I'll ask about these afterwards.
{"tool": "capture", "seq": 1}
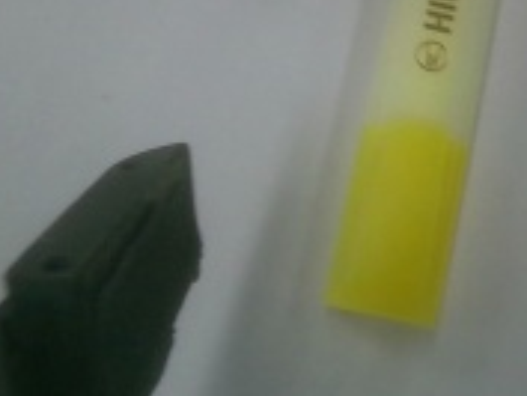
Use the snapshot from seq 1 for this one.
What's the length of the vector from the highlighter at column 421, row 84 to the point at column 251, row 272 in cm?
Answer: around 5.5 cm
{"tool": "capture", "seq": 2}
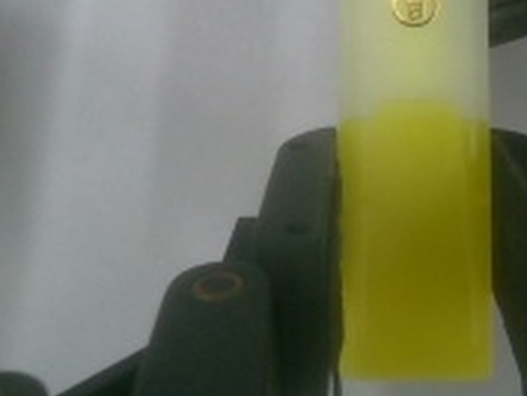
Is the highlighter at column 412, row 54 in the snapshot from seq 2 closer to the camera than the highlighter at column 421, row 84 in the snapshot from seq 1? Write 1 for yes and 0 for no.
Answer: 1
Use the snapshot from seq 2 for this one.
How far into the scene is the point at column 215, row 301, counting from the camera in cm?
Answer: around 6.8 cm
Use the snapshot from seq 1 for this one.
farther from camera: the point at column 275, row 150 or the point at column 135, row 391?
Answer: the point at column 275, row 150
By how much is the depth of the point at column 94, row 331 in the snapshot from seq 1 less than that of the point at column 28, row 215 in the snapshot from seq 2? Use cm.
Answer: 9.2 cm
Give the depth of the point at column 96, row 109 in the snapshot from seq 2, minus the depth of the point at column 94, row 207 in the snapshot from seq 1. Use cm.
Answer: 8.0 cm
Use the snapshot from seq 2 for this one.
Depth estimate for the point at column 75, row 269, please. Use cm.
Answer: around 15.9 cm
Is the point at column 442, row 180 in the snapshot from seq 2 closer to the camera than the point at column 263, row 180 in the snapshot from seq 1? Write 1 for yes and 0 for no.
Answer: 1
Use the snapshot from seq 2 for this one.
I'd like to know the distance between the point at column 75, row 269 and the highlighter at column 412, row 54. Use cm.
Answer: around 10.6 cm
